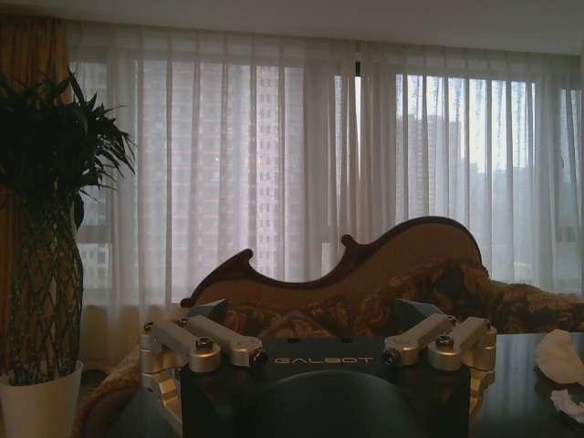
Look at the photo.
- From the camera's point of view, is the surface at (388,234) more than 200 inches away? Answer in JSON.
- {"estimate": false}
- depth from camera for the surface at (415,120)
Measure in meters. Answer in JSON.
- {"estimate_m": 2.747}
